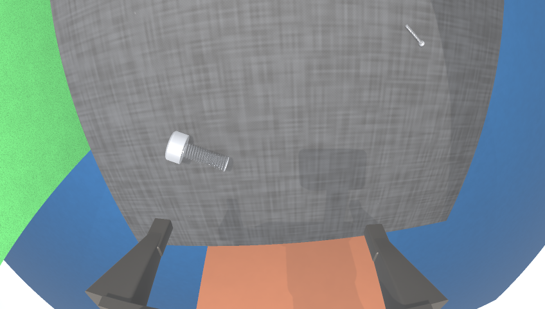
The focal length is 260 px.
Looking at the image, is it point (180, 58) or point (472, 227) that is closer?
point (180, 58)

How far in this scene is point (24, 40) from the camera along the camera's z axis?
36.3cm

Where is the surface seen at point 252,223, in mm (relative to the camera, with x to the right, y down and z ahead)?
(-26, 90, 324)

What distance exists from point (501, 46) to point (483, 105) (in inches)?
52.51

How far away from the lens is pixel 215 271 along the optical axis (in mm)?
679

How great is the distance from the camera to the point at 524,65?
0.961 meters

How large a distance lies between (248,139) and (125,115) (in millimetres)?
137

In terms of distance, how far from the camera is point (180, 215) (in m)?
0.316

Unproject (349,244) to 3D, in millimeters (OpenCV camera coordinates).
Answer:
(239, 278, 730)

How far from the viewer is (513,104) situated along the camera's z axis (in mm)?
1101

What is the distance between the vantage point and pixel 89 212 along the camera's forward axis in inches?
59.00

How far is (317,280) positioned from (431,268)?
2130mm

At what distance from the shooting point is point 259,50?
0.695 feet

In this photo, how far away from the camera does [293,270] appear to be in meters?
0.674

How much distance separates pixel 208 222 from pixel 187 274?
6.195ft

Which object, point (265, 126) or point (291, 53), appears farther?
point (265, 126)

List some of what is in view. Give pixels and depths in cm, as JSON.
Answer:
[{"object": "bolt", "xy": [184, 150], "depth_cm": 23.9}]

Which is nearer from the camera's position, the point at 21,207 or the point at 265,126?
the point at 265,126
